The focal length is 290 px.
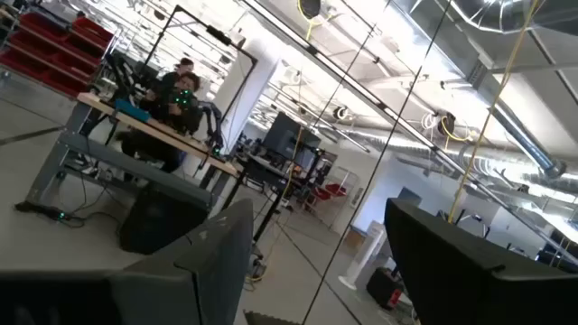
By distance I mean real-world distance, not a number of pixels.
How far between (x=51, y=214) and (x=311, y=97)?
12.086 ft

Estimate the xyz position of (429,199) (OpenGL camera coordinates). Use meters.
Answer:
(2.326, -0.580, -4.914)

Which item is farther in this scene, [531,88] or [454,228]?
[531,88]

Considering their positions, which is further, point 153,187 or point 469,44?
point 469,44

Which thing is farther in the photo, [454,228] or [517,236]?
[517,236]

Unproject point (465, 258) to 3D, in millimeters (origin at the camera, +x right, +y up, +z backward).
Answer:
(39, -21, -64)

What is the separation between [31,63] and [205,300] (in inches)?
199.38

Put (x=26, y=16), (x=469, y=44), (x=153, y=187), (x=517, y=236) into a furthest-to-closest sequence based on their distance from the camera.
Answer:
1. (x=517, y=236)
2. (x=26, y=16)
3. (x=469, y=44)
4. (x=153, y=187)

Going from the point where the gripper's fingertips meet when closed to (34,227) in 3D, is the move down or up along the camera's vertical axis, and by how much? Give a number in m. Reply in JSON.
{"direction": "down", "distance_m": 0.349}

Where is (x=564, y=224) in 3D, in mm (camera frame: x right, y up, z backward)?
(4003, -864, -4255)

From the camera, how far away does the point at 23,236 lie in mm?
1595

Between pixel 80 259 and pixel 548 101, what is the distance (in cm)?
433.8

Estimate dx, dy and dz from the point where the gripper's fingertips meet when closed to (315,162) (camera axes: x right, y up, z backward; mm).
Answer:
(234, 54, -2844)

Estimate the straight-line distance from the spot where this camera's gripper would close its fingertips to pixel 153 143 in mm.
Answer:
2707

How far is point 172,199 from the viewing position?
2.076 m

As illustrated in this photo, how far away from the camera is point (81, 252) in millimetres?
1722

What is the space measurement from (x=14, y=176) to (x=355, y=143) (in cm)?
459.6

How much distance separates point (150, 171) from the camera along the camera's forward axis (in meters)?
2.082

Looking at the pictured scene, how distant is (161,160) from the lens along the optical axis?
2.592 meters

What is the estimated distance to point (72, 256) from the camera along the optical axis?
165.0 cm

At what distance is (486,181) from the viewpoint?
4.770 meters

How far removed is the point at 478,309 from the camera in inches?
2.41

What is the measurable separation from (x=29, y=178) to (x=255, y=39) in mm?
2994

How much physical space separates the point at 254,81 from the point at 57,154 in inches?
99.87

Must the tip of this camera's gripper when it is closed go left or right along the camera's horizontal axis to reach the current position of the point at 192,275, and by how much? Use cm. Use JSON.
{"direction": "left", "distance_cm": 3.0}

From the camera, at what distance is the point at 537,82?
2.947 meters

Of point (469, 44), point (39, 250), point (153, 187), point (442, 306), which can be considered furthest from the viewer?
point (469, 44)
